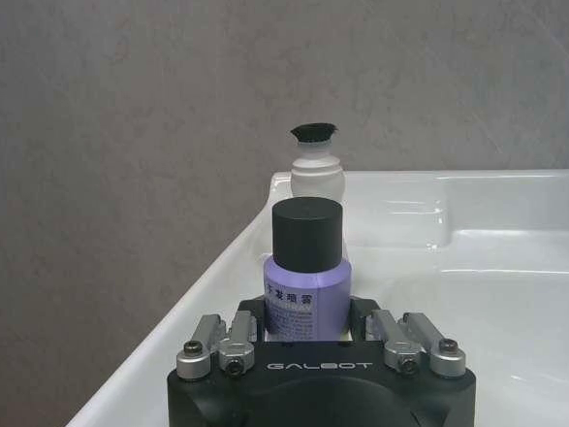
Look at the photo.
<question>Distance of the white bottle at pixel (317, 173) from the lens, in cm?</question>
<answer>30.0 cm</answer>
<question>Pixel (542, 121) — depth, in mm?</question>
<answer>432 mm</answer>
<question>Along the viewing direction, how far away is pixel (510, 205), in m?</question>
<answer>0.431 m</answer>
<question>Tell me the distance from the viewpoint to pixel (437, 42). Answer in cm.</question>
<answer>43.0 cm</answer>
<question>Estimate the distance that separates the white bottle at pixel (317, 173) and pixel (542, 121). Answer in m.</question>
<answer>0.308 m</answer>
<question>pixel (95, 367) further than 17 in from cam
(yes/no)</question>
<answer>yes</answer>
